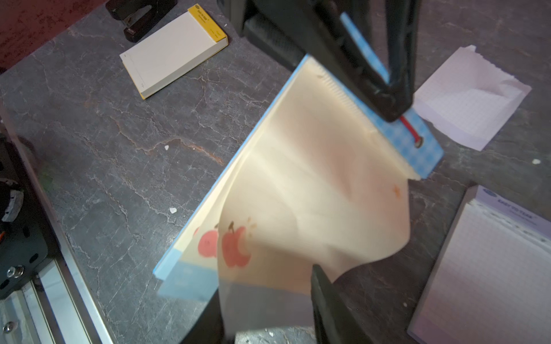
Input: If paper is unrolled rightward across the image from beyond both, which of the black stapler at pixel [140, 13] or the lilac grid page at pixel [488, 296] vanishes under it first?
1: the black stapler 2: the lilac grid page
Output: 1
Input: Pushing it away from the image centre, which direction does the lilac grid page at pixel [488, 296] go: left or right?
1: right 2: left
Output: 1
